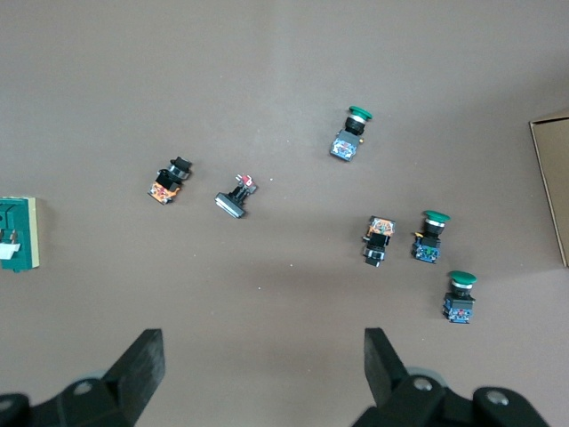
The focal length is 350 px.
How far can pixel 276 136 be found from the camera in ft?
1.791

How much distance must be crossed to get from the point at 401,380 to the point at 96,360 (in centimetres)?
66.1

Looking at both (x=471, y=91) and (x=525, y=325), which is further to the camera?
(x=525, y=325)

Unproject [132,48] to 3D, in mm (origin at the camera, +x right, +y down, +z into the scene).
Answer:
(-245, -263, 539)

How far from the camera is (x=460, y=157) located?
536mm

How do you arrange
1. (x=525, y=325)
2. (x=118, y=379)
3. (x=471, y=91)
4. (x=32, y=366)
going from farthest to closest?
(x=32, y=366) → (x=525, y=325) → (x=471, y=91) → (x=118, y=379)

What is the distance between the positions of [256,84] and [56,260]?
454mm

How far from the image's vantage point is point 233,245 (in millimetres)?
572

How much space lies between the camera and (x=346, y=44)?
523 millimetres

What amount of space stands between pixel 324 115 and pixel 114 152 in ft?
1.141

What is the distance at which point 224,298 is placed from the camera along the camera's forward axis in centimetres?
58.5

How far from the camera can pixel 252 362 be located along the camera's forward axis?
597 mm

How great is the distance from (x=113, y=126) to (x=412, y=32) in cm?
49.1

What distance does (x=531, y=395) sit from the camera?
0.579 m

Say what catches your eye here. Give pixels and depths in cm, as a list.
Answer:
- load switch [18,234]: 54.9 cm

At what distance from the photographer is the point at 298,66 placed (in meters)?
0.531

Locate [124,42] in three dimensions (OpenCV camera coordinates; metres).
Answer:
(-0.256, -0.273, 0.538)

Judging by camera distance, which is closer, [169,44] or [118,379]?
[118,379]
